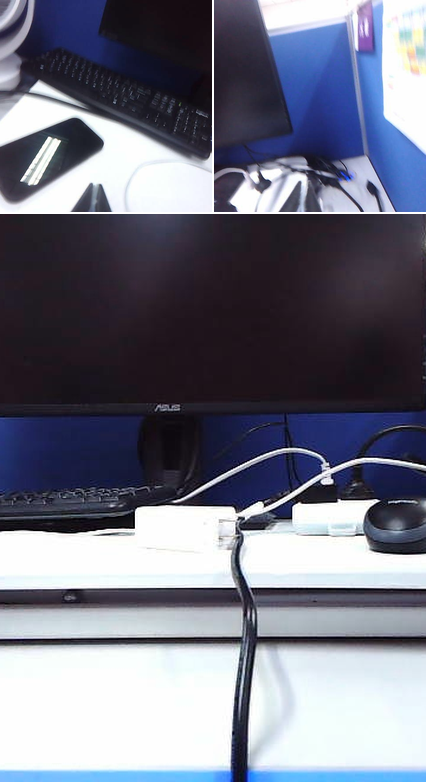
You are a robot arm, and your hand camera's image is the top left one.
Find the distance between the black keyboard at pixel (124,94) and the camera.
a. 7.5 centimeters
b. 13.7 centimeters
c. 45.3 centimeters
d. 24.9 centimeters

c

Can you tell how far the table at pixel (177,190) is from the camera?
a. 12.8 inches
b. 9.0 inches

a

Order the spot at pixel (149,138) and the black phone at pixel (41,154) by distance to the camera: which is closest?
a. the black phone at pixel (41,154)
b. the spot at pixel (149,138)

a

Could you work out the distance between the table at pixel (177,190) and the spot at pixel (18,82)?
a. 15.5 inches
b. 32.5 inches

a

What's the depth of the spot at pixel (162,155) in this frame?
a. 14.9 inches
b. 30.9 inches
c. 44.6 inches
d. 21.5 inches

a

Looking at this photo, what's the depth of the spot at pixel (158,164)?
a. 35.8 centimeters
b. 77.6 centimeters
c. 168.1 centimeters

a

